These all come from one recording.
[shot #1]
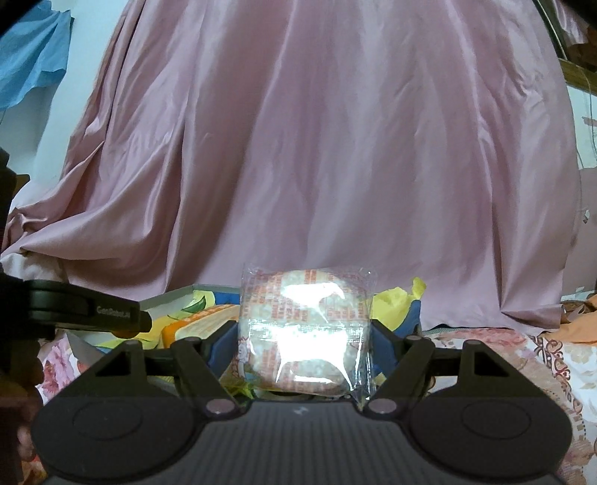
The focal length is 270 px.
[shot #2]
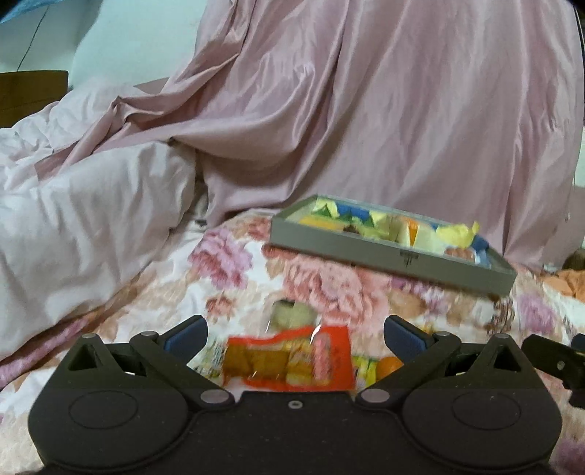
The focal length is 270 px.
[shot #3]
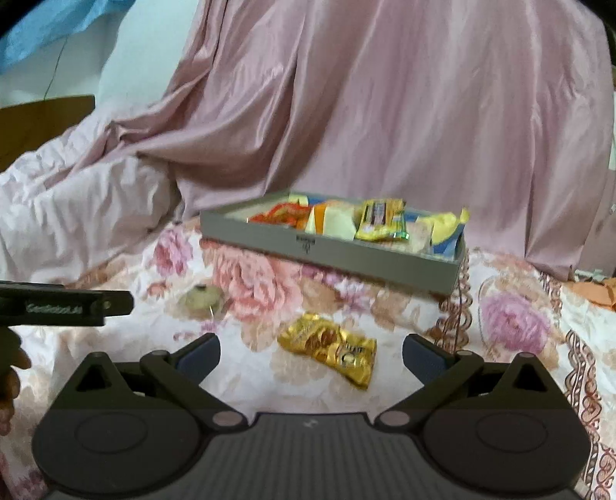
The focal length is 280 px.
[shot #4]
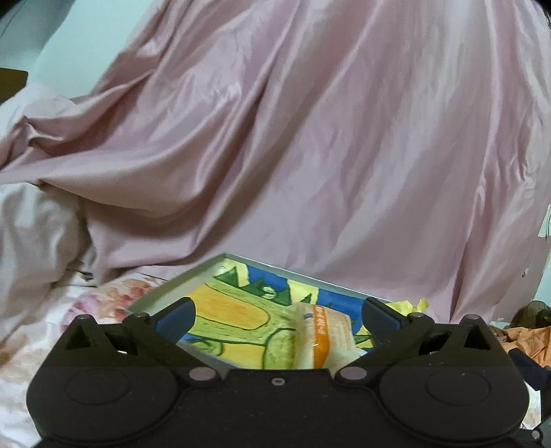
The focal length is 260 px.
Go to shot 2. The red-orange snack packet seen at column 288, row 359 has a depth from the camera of 24.7 cm.
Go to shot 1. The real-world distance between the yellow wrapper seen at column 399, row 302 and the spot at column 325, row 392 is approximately 22.6 cm.
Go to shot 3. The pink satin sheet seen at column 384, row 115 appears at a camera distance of 52.9 cm.
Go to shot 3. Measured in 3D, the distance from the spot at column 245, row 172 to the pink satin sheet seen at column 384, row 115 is 31.9 cm.
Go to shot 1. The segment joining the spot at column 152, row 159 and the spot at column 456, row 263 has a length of 56.0 cm.
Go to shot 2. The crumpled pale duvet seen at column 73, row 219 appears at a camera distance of 22.3 cm.
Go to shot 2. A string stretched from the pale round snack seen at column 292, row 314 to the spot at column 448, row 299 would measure 20.8 cm.
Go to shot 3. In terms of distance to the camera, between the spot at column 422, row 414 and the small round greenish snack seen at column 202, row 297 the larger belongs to the small round greenish snack seen at column 202, row 297.
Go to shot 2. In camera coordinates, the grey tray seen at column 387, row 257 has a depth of 32.0 cm.
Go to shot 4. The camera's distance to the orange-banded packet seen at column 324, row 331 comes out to 22.0 cm.
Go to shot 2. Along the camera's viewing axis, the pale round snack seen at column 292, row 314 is 31.5 cm out.
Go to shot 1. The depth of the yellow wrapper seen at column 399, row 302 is 31.4 cm.
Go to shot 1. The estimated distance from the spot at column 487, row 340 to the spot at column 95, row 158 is 69.4 cm.
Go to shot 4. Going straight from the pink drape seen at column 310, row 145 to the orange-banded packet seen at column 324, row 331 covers 37.7 cm.
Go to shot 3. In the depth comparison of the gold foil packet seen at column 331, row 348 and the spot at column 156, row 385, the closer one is the spot at column 156, row 385.
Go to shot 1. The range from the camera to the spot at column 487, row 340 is 21.9 cm.
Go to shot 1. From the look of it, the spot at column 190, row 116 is 38.0 cm from the camera.
